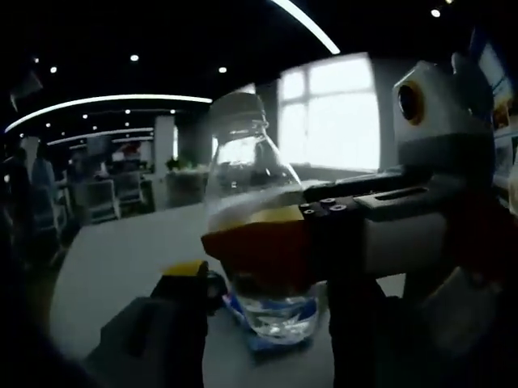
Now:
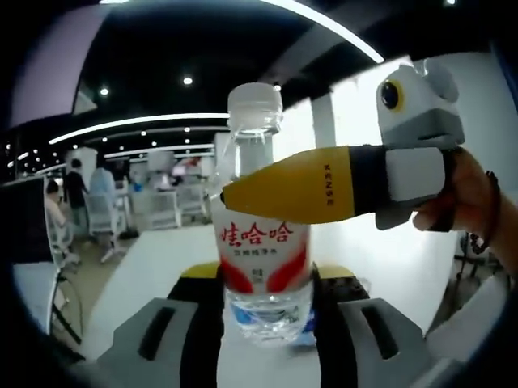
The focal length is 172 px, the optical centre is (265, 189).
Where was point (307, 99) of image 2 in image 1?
[251, 85]
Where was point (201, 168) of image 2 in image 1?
[140, 154]
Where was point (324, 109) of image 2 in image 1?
[269, 97]
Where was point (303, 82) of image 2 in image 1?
[250, 67]
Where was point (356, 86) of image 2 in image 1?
[306, 76]
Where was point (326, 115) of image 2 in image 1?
[270, 104]
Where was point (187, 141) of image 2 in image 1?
[127, 124]
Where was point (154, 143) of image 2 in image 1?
[94, 127]
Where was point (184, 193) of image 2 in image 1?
[123, 181]
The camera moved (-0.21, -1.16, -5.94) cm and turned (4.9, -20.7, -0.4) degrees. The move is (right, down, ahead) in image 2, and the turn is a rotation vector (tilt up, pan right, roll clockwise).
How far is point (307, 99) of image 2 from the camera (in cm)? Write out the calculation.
Match in image 1: (251, 85)
Lens distortion: too large to triangulate
Estimated depth ≈ 326.6 cm
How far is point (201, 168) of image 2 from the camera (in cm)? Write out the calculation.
Match in image 1: (140, 154)
Lens distortion: too large to triangulate
Estimated depth ≈ 535.5 cm
